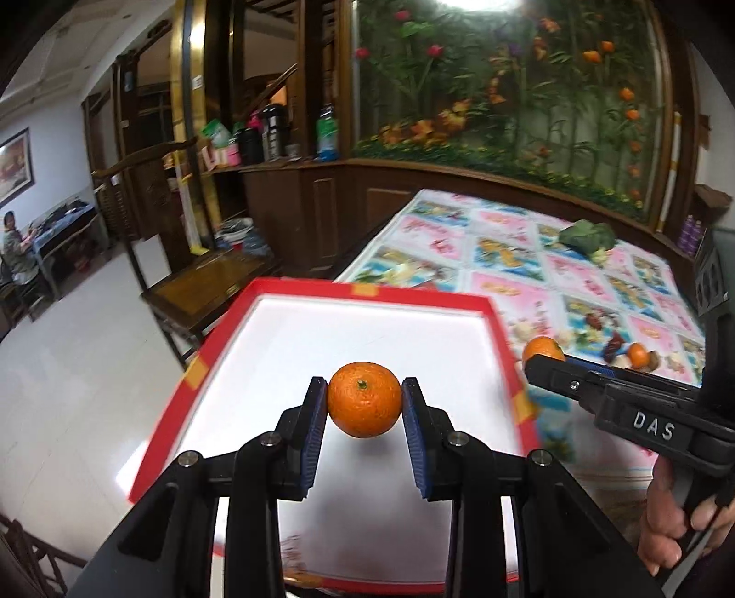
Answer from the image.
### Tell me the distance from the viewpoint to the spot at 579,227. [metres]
0.468m

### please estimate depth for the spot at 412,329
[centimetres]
27.9cm

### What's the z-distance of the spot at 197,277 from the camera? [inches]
35.8in

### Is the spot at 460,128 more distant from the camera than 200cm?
No

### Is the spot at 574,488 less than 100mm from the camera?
Yes

